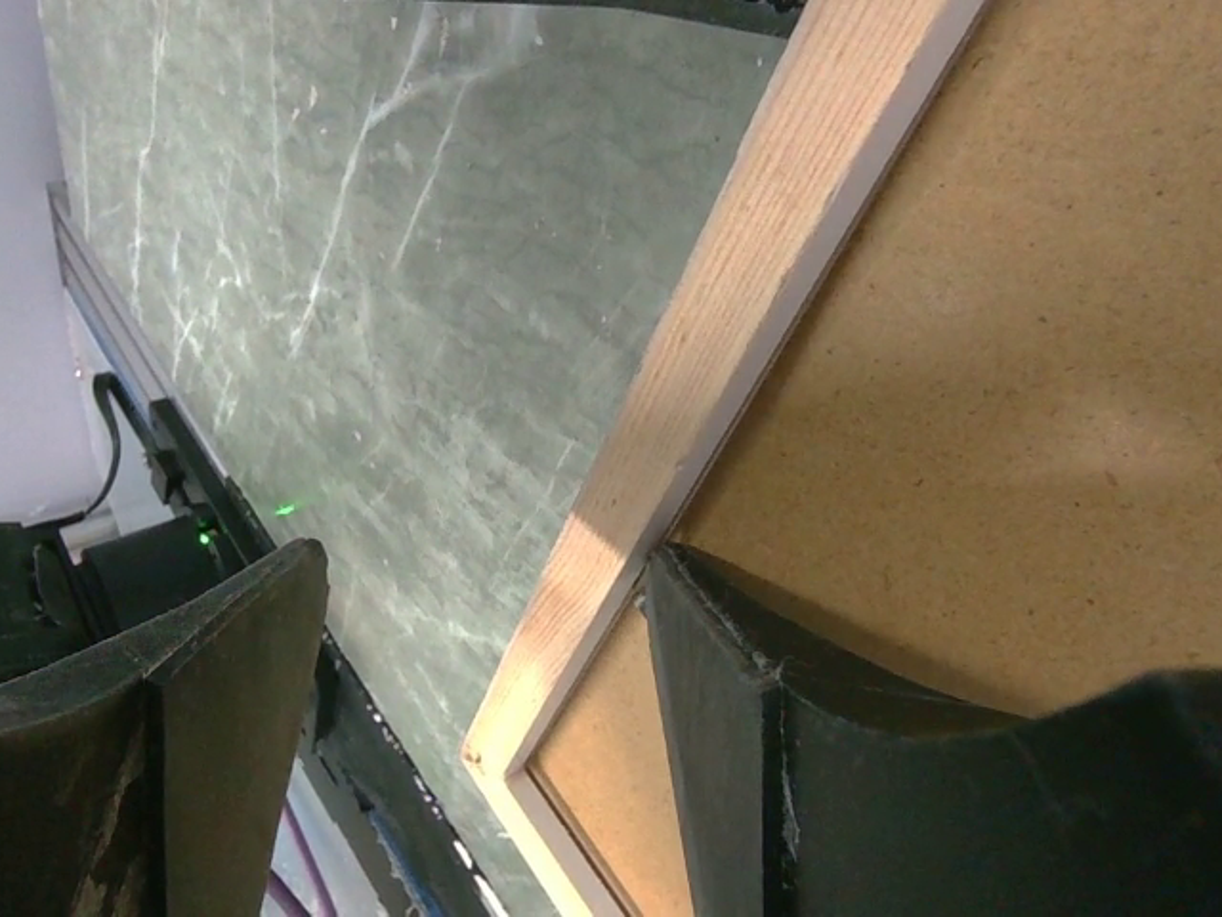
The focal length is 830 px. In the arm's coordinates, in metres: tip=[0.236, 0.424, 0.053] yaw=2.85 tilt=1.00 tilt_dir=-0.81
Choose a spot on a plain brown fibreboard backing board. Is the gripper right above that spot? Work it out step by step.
Plain brown fibreboard backing board: pixel (1012, 476)
Going straight down, the gripper lands at: (565, 528)
Offset right in the picture ≈ 0.070 m
Offset up in the picture ≈ 0.036 m
Picture right, in the arm's axes = (cos(yaw), sin(yaw)) = (cos(2.85), sin(2.85)) = (-0.958, 0.287)
Picture up, in the arm's axes = (-sin(yaw), cos(yaw)) = (-0.287, -0.958)
Move = offset right × picture right + offset up × picture up = 0.070 × (-0.958, 0.287) + 0.036 × (-0.287, -0.958) = (-0.077, -0.014) m
Goal = tip + move = (0.236, 0.424) + (-0.077, -0.014) = (0.159, 0.410) m
Distance to move = √((-0.077)² + (-0.014)²) = 0.078 m
Lined up (within 0.02 m)? 0.078 ≥ 0.02, so no
